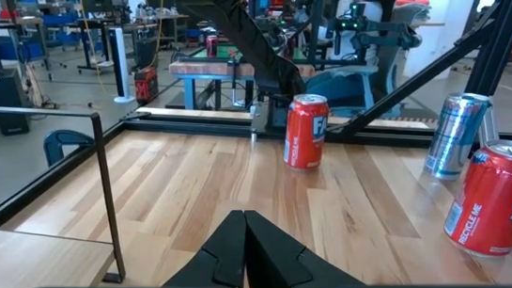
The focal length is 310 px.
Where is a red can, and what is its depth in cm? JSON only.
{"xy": [307, 109], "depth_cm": 48.9}
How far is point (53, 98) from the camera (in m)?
3.994
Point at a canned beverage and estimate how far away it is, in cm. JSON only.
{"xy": [466, 106], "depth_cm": 45.2}
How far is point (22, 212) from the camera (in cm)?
43.3
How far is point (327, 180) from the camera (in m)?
0.511
